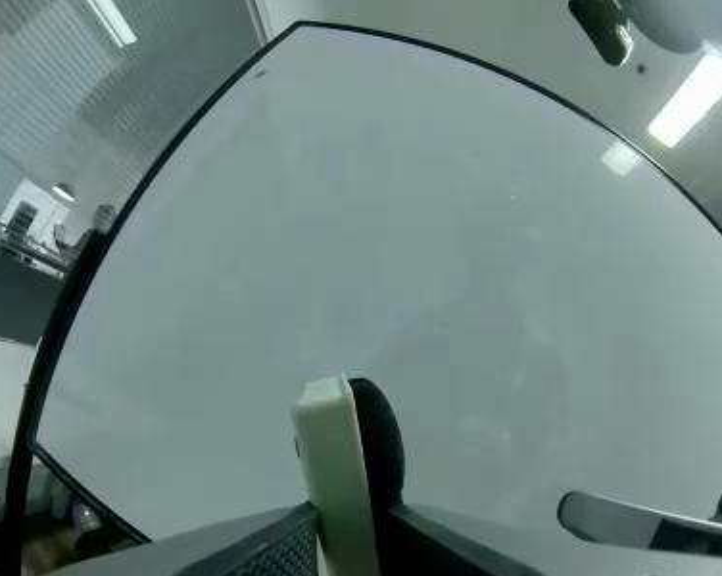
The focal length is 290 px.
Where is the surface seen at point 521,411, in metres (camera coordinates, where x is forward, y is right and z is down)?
(0.246, 0.160, 0.114)

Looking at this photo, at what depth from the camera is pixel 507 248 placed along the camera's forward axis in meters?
0.31

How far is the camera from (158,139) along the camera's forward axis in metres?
0.40

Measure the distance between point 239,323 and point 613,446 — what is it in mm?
431

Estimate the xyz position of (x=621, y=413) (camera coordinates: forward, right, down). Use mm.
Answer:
(246, 301, 124)

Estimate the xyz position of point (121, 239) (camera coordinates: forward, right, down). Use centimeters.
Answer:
(32.2, -30.6, -8.0)

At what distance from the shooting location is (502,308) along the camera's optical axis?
28.6 cm

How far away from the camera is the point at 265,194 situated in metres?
0.34

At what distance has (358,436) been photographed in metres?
0.08

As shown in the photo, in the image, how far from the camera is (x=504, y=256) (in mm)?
309

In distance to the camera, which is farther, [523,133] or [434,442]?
[523,133]

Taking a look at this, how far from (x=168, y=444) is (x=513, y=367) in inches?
14.18

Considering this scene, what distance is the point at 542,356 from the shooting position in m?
0.27

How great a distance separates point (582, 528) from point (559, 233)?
1.050ft

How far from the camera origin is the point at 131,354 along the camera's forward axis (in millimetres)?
266

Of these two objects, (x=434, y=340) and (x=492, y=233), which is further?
(x=492, y=233)

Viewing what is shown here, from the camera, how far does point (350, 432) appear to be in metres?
0.08

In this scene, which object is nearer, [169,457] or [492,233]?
[169,457]

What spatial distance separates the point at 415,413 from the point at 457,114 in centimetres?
40.1

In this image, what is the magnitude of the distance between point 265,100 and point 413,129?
0.22m

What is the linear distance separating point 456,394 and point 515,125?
15.49 inches
